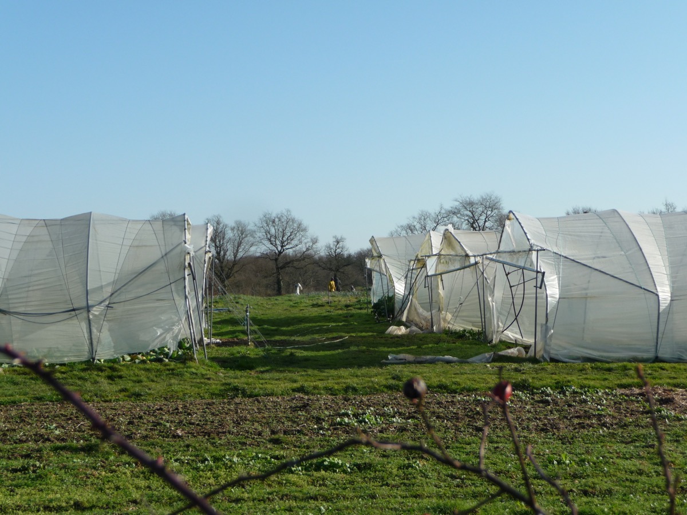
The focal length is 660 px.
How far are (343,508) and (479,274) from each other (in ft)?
53.5

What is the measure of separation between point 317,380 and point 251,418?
3.96 m

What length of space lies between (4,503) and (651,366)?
1302 centimetres

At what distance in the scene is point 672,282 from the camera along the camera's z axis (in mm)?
16500

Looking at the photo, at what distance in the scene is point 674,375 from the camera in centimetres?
1305

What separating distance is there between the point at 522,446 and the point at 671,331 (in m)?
9.69

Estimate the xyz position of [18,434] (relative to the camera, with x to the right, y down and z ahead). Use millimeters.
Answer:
(-4419, 2406, 8922)

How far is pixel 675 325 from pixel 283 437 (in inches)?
451

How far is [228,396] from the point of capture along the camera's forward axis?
11.9m

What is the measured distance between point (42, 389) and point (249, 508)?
320 inches

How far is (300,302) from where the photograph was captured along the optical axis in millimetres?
39906

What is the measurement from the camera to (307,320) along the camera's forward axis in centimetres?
2888

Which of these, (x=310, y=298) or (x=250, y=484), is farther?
(x=310, y=298)

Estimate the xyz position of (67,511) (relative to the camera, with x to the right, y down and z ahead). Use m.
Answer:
(-2.52, 2.32, 6.00)

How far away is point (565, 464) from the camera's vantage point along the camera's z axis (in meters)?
7.18

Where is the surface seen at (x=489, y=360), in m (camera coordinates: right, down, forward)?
(3.54, 2.49, 15.91)

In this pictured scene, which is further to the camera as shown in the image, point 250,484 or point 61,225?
point 61,225

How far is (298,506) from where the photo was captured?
6.11m

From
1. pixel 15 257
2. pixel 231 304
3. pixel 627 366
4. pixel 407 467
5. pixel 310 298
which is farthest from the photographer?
pixel 310 298

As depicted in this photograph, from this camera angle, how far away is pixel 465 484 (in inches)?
265

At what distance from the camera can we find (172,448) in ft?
26.6

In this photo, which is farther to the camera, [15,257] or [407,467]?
[15,257]

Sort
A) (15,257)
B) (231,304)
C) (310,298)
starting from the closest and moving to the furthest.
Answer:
(15,257) < (231,304) < (310,298)
